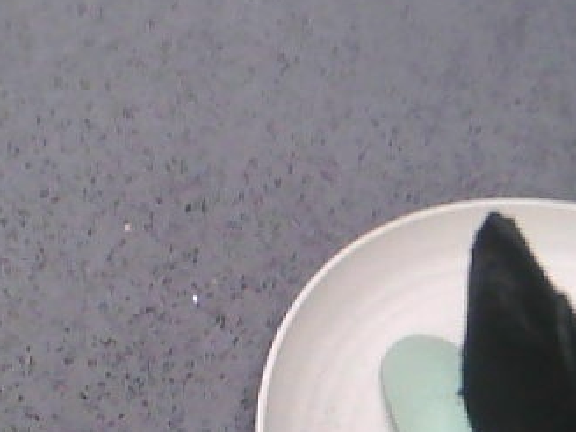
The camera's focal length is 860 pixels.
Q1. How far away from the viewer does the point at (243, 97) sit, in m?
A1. approximately 0.437 metres

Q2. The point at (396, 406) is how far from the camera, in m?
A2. approximately 0.309 metres

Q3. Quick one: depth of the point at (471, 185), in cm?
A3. approximately 40.6 centimetres

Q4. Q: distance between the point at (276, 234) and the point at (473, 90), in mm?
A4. approximately 152 millimetres

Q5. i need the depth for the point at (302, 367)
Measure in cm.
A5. approximately 30.9 centimetres

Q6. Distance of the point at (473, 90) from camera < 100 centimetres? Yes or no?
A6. yes

